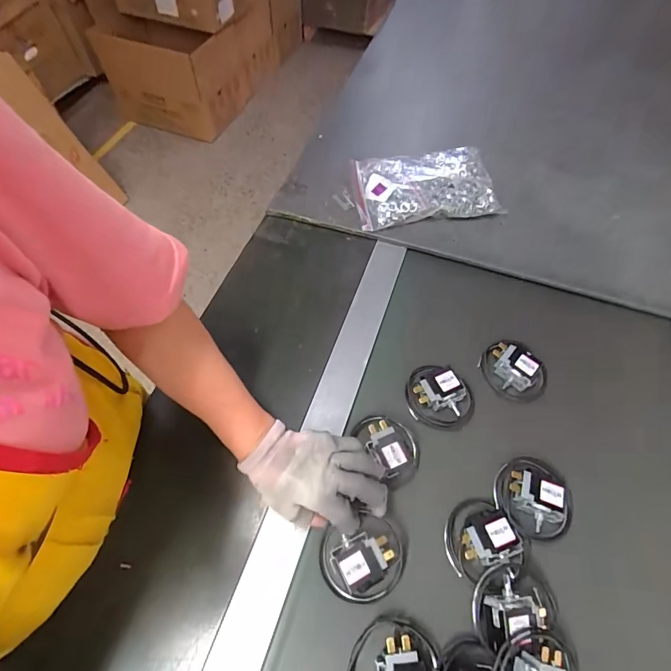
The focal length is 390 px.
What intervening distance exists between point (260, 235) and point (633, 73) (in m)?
1.157

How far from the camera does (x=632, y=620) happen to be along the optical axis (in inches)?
16.60

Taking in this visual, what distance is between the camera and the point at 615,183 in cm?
64.5

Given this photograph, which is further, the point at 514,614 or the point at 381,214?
the point at 381,214

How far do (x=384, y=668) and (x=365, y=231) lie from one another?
1.707 feet

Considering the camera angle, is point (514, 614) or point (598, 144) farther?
point (598, 144)

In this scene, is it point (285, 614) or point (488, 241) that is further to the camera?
point (488, 241)

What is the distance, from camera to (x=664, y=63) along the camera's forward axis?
100.6cm

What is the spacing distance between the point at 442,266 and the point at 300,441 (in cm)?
36.6

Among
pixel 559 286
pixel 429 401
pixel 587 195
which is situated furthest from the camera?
pixel 587 195

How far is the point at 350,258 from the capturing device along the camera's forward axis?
624 mm

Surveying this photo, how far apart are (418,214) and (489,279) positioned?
0.148 m

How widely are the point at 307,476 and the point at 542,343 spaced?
1.336 feet

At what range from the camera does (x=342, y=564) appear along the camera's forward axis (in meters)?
0.379

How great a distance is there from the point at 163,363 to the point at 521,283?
504mm

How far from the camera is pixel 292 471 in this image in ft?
1.241

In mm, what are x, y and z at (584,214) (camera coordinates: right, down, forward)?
(421, -203, 664)

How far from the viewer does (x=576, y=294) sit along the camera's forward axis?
22.49 inches

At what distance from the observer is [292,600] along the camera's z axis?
401 mm

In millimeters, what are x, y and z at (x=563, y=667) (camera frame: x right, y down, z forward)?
(197, 287, 340)

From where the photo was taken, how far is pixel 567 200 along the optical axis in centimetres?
67.4

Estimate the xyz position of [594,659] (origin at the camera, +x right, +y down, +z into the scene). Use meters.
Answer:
(0.271, 0.339, 0.412)

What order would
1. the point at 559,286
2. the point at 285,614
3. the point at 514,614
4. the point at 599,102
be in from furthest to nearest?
the point at 599,102 > the point at 559,286 > the point at 285,614 > the point at 514,614
